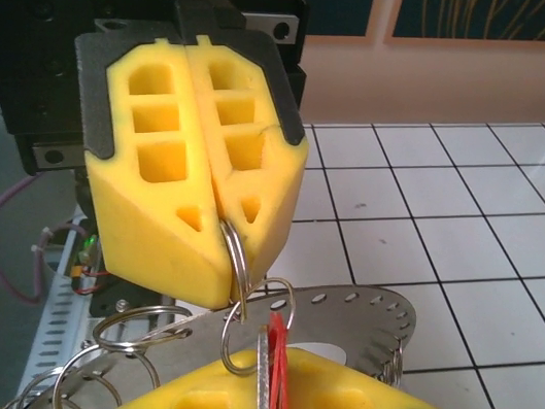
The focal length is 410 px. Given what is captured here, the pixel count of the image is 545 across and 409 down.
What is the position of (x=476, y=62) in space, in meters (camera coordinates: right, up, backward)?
(0.341, 0.237, -0.695)

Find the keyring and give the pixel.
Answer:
(293, 305)

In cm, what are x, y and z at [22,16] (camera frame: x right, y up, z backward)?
(-6.5, 4.9, -10.5)

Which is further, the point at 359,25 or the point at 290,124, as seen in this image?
the point at 359,25

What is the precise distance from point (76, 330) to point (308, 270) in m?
0.25

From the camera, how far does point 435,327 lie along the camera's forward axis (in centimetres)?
42.6

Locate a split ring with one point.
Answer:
(238, 258)

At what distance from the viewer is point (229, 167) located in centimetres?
8.9

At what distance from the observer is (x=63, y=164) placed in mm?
143

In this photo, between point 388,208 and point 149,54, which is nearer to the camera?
point 149,54

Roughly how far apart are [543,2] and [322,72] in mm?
344

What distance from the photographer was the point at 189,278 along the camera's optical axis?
8.3cm

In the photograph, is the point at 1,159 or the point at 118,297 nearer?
the point at 118,297

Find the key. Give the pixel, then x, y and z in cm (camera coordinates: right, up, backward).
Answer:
[279, 375], at (0.1, -2.9, -6.7)

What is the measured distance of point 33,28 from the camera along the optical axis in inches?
4.24

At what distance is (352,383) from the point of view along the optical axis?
71mm

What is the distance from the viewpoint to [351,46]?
2.157 ft

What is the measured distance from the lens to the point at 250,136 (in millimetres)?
95

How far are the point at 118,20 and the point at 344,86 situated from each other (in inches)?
24.63

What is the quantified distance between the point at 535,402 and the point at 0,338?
1.699 ft
